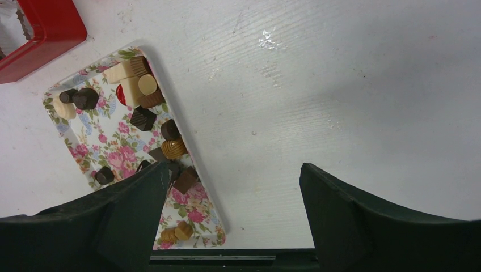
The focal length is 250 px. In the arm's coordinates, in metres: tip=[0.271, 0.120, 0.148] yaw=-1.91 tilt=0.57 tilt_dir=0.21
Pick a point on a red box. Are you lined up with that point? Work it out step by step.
Red box: at (52, 15)
Going straight down, the gripper lands at: (276, 106)
Offset right in the image ≈ -0.256 m
Offset up in the image ≈ 0.093 m
Image right, in the arm's axes = (cos(yaw), sin(yaw)) = (cos(-1.91), sin(-1.91)) = (-0.333, -0.943)
Image up, in the arm's axes = (-sin(yaw), cos(yaw)) = (0.943, -0.333)
Move = offset right × image right + offset up × image up = -0.256 × (-0.333, -0.943) + 0.093 × (0.943, -0.333) = (0.173, 0.210) m
New position = tip + move = (0.271, 0.120) + (0.173, 0.210) = (0.444, 0.330) m
Distance to move = √(0.173² + 0.210²) = 0.272 m
Lined up (within 0.02 m)? 0.272 ≥ 0.02, so no
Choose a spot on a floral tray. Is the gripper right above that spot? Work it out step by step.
Floral tray: at (105, 143)
Going straight down, the gripper lands at: (276, 106)
Offset right in the image ≈ -0.255 m
Offset up in the image ≈ -0.080 m
Image right, in the arm's axes = (cos(yaw), sin(yaw)) = (cos(-1.91), sin(-1.91)) = (-0.333, -0.943)
Image up, in the arm's axes = (-sin(yaw), cos(yaw)) = (0.943, -0.333)
Move = offset right × image right + offset up × image up = -0.255 × (-0.333, -0.943) + (-0.080) × (0.943, -0.333) = (0.009, 0.267) m
New position = tip + move = (0.271, 0.120) + (0.009, 0.267) = (0.280, 0.387) m
Distance to move = √(0.009² + 0.267²) = 0.267 m
Lined up (within 0.02 m)? 0.267 ≥ 0.02, so no
